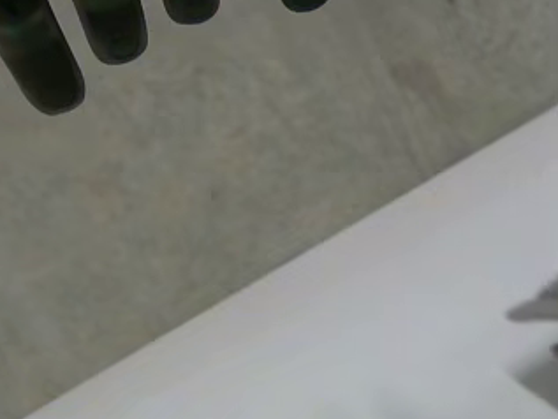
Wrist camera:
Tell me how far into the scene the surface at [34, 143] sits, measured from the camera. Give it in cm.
68.7
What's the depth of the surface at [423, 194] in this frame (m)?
0.697
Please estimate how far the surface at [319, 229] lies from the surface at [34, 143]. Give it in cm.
29.4
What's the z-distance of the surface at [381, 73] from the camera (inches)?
28.2
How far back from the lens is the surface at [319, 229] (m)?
0.732
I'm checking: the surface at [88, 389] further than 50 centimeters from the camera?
Yes.
